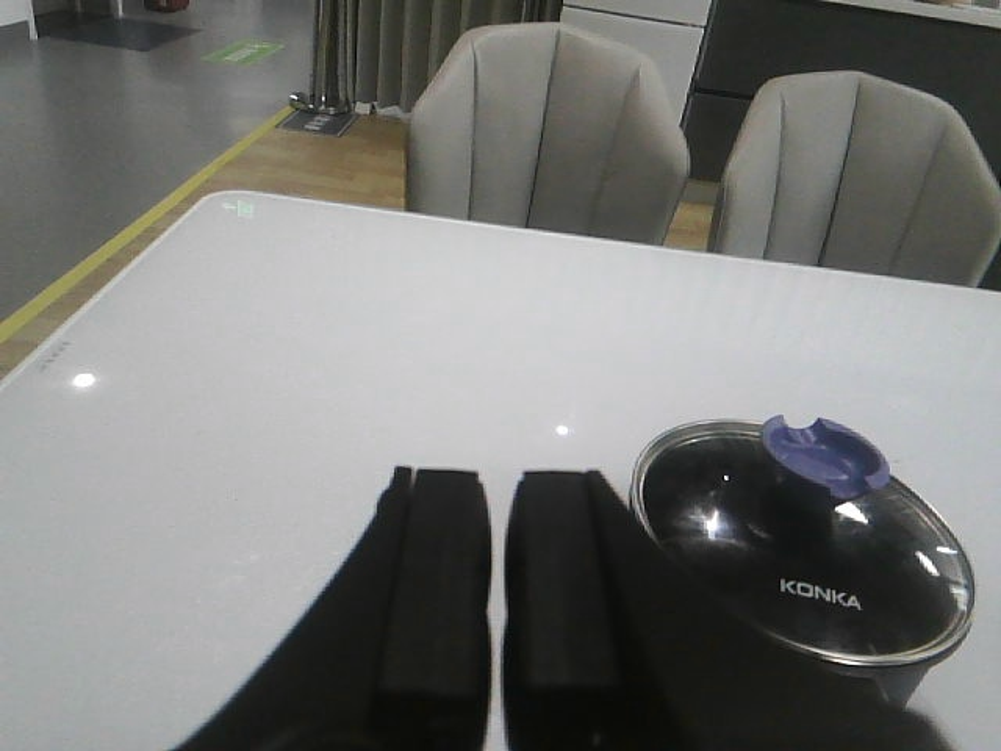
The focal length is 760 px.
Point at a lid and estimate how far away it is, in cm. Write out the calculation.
Pixel: (790, 520)
Endpoints: (690, 426), (943, 656)
Apparent size = √((943 − 690)² + (656 − 426)²) = 342 px
Real size ≈ 17.3 cm
Depth = focal length × real size ÷ apparent size = 760 × 17.3 ÷ 342 = 38.4 cm
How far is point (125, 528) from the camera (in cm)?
45.6
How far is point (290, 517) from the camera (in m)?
0.48
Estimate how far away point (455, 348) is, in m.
0.68
